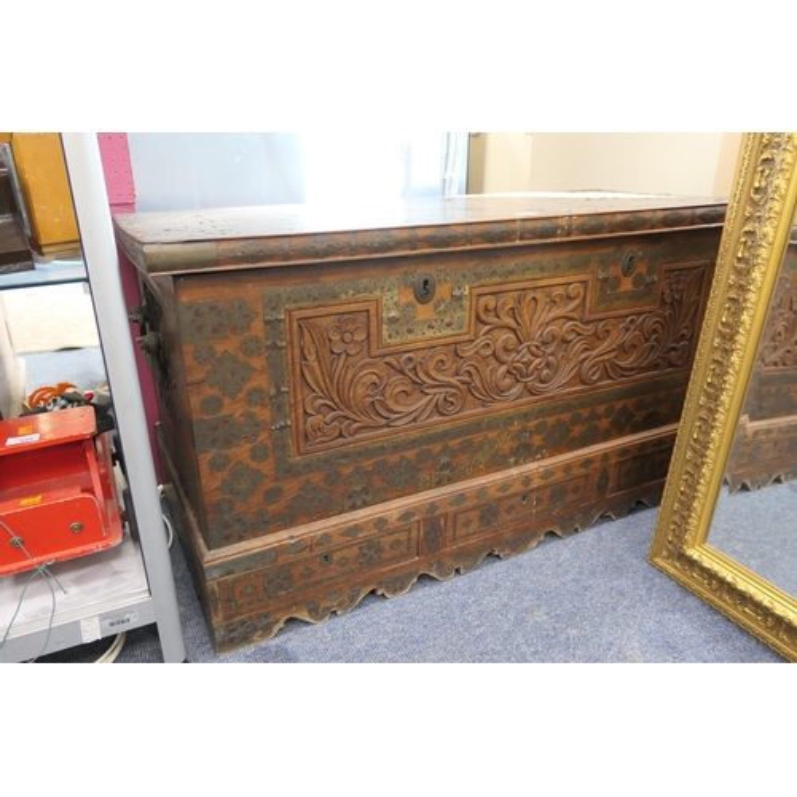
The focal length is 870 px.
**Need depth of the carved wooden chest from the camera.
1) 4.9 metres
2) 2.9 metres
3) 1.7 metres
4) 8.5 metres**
3) 1.7 metres

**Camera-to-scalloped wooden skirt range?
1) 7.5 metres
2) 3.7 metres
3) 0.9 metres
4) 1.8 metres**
4) 1.8 metres

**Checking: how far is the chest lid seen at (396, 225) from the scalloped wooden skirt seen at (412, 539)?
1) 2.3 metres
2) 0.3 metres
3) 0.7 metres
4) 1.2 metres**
3) 0.7 metres

